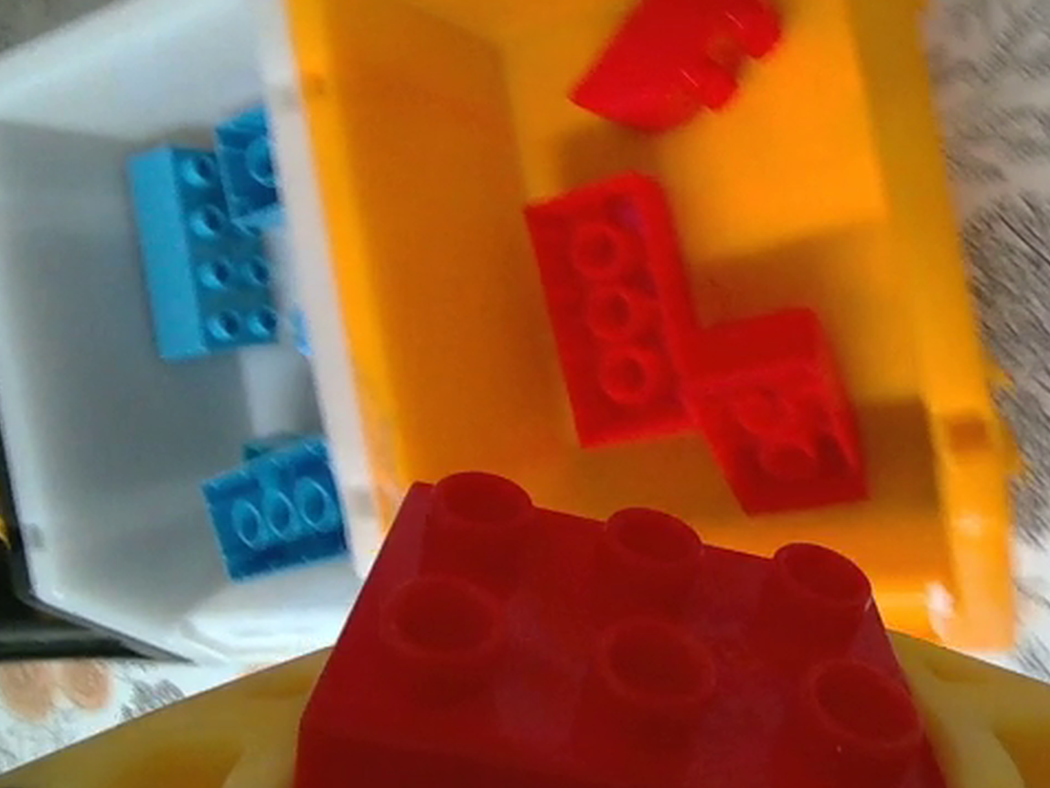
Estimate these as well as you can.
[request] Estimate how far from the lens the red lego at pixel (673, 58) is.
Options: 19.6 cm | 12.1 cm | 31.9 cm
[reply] 19.6 cm
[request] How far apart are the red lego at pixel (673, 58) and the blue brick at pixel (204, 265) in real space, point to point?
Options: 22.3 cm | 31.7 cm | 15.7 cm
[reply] 15.7 cm
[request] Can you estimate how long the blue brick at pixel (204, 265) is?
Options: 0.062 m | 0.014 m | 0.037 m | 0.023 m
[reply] 0.062 m
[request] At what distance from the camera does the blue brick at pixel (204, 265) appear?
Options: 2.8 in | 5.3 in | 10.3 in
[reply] 10.3 in
